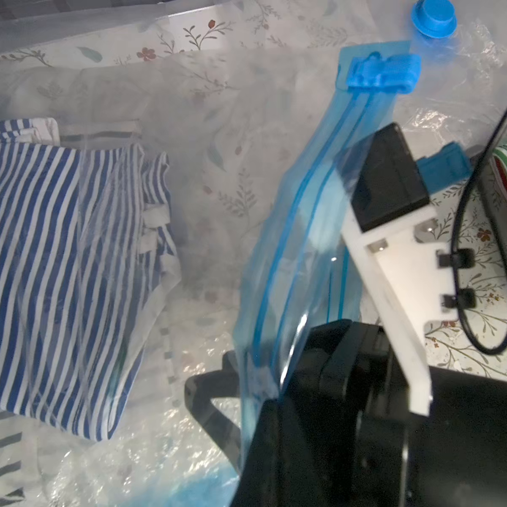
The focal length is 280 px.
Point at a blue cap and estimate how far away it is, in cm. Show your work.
Pixel: (438, 28)
Edge pixels: (412, 19), (456, 19)
Apparent span = 456 - 412 = 44 px
Physical span ≈ 4.7 cm
Distance = focal length · physical span / apparent span = 280 · 4.7 / 44 = 29.9 cm
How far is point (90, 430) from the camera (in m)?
0.223
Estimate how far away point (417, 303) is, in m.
0.111
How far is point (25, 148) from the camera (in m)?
0.269
